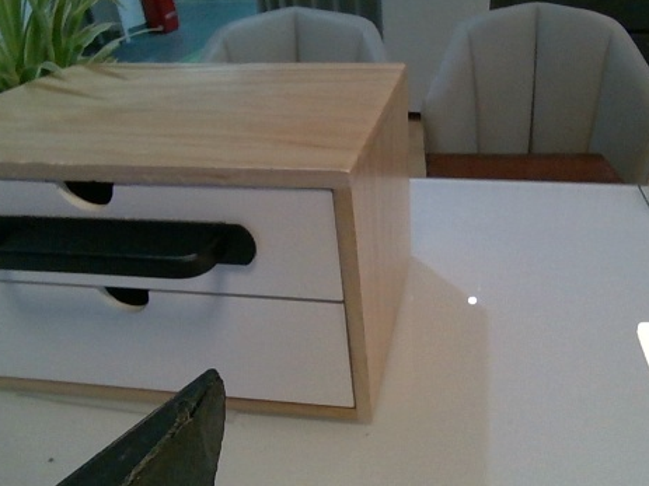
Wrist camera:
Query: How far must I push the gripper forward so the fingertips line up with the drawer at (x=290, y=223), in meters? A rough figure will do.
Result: 0.23
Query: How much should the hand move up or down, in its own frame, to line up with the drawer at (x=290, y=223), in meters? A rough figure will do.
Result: down by 0.08
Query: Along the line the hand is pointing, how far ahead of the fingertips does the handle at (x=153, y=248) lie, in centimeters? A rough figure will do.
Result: 22
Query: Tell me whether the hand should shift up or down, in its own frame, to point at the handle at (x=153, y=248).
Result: down
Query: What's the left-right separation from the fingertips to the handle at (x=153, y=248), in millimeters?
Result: left by 162
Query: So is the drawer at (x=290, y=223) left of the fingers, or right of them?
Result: left
